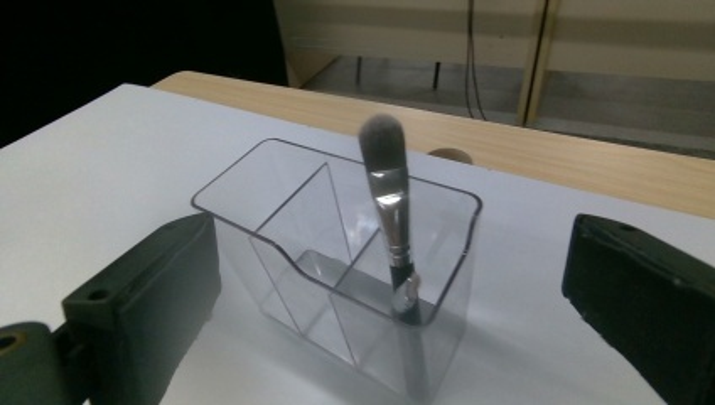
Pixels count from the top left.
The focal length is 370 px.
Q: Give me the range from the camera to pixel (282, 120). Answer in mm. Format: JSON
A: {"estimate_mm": 426}
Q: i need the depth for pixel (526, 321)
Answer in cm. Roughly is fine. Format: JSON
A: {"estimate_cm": 21}
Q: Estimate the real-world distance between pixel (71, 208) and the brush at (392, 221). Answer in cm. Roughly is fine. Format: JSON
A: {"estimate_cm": 36}
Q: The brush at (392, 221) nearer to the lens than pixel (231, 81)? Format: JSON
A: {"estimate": true}
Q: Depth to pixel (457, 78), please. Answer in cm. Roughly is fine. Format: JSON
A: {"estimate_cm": 180}
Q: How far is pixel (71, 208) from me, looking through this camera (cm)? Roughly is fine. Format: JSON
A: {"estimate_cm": 36}
